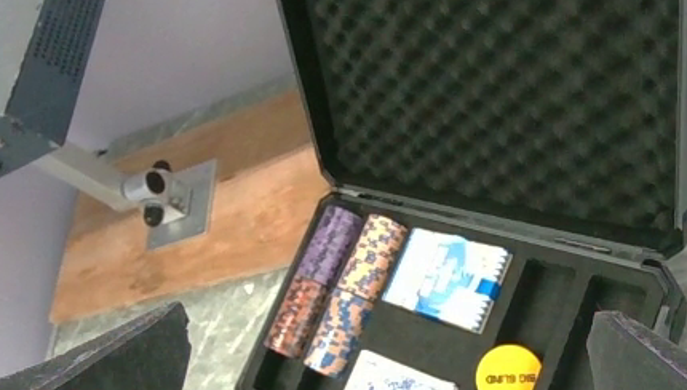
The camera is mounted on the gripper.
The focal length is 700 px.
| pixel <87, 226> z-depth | 95.1 cm |
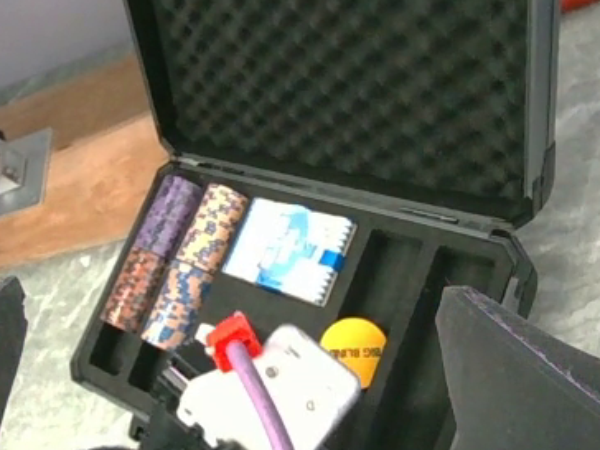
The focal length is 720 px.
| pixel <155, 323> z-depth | 55.3 cm |
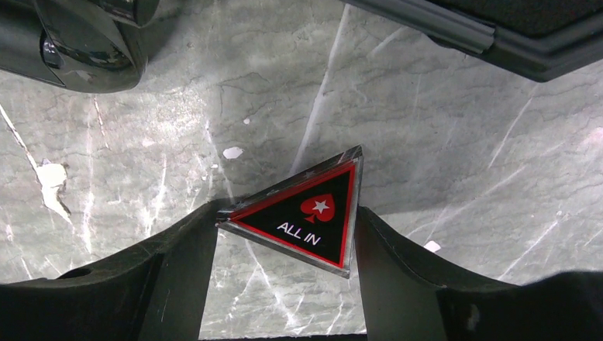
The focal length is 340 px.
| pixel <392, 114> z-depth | 12.7 cm |
